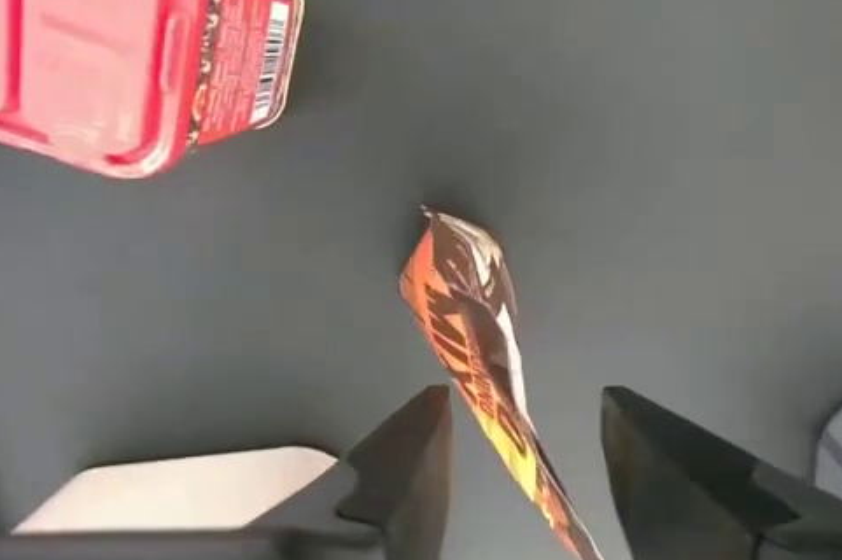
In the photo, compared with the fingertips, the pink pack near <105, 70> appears higher.
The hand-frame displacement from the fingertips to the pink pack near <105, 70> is 7.3 cm left, 6.0 cm up and 1.0 cm forward.
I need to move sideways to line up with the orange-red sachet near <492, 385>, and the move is 0.5 cm left.
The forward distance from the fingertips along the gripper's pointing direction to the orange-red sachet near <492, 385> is 1.5 cm.
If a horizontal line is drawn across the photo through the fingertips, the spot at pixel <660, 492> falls below it.
